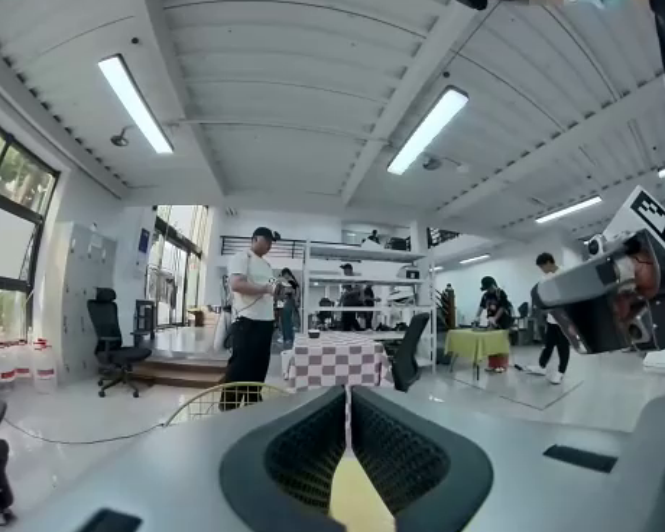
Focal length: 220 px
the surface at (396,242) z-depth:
367.6 centimeters
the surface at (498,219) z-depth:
433.0 centimeters
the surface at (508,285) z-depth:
497.8 centimeters
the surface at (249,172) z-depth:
320.9 centimeters
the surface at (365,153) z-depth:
271.1 centimeters
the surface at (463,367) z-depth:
324.6 centimeters
